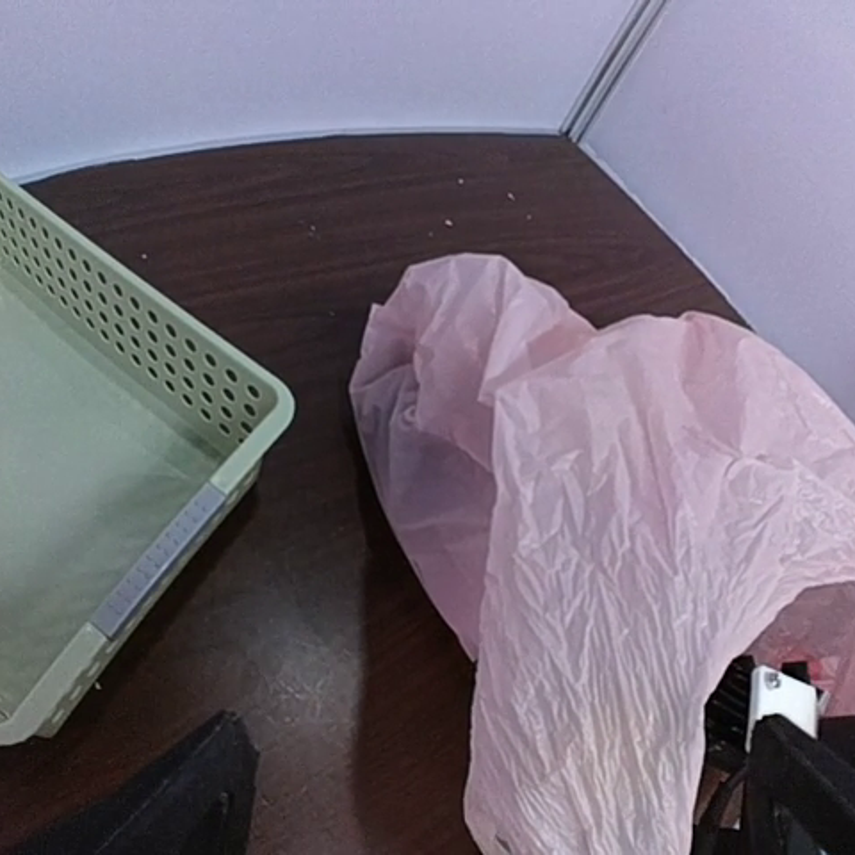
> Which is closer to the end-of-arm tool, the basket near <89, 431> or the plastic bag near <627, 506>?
The plastic bag.
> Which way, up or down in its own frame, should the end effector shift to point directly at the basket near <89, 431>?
Down.
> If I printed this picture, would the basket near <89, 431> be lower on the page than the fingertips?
No.
